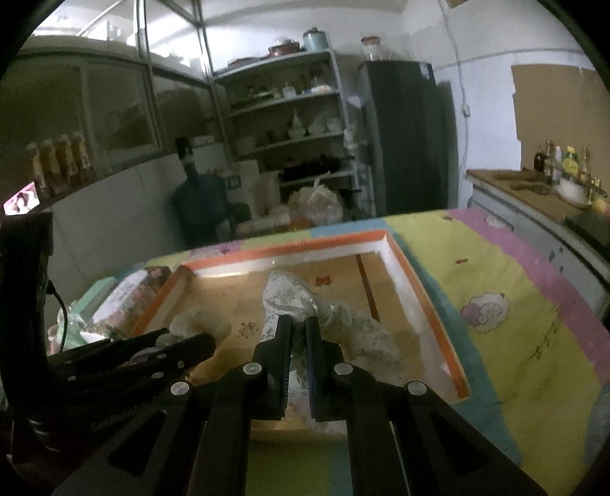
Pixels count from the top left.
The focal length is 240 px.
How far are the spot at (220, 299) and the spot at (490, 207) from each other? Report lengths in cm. 105.3
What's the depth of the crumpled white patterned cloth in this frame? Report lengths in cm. 13.7
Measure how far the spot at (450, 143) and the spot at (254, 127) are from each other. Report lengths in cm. 170.8
